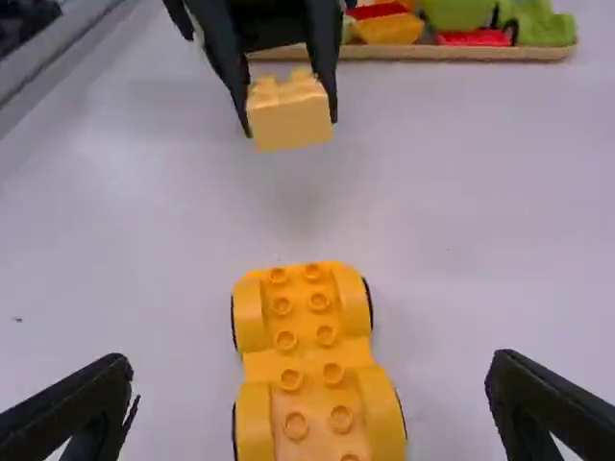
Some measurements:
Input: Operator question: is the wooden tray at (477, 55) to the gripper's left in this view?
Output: no
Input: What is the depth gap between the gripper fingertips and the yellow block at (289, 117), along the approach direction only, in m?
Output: Approx. 0.082 meters.
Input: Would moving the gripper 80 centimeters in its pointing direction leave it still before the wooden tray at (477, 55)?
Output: no
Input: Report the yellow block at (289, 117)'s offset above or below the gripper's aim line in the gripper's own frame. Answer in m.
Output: Up by 0.050 meters.
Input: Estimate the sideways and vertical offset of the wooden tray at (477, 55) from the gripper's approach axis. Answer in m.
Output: Right by 0.161 meters, then up by 0.072 meters.
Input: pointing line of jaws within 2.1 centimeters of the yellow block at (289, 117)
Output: no
